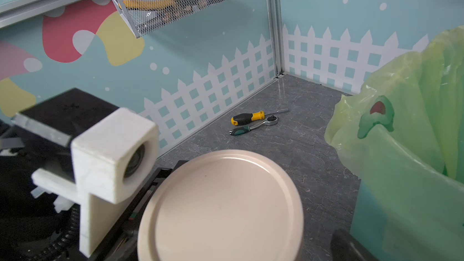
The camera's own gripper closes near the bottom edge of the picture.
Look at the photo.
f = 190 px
### What's the lateral misalignment of the beige lid relative to the jaws, in millimetres?
left by 8 millimeters

### Check the wrist cam and decide if the hand goes up or down to aim at the beige lid.
up

### distance left right from fingers to the green bag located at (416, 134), in millimetres?
right by 164 millimeters

### If the end effector travels 40 millimeters straight along where it's pointed, does it stop short of the green bag?
yes

### Quick one: depth of the beige lid, in millimetres?
about 87 millimeters

